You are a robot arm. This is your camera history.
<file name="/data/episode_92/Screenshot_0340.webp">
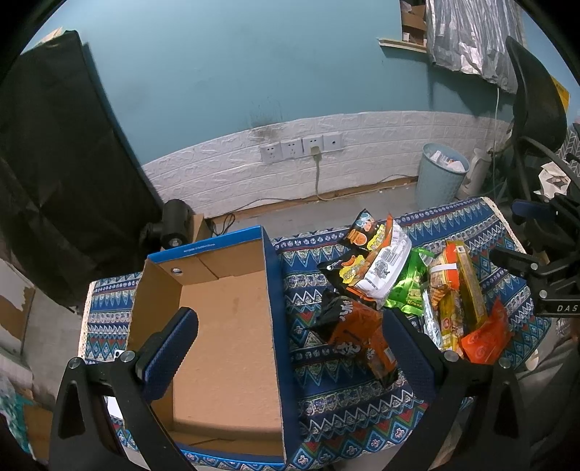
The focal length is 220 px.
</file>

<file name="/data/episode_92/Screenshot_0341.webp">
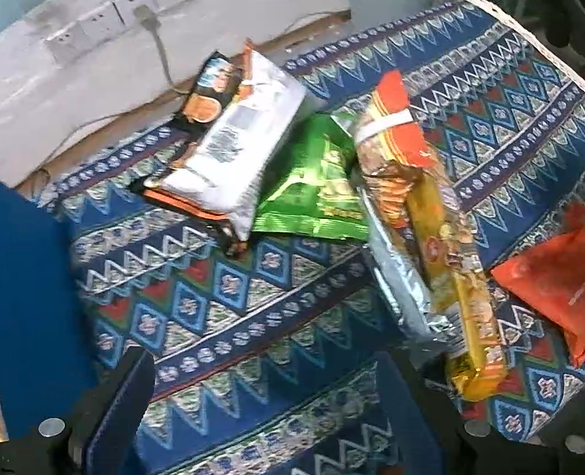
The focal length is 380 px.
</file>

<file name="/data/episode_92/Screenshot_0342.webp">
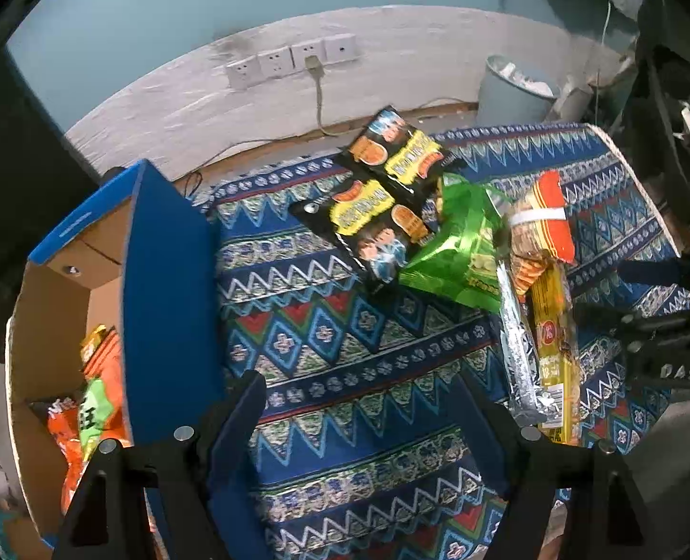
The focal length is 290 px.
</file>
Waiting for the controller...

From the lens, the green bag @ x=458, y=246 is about 20.3 centimeters away.
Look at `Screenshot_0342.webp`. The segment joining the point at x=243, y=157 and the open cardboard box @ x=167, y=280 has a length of 79.4 centimeters.
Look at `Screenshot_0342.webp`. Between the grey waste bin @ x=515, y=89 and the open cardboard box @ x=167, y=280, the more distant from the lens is the grey waste bin.
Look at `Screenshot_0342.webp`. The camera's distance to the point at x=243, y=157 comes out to 82.9 centimeters.
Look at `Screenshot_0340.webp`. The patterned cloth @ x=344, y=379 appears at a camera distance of 27.5 centimeters.
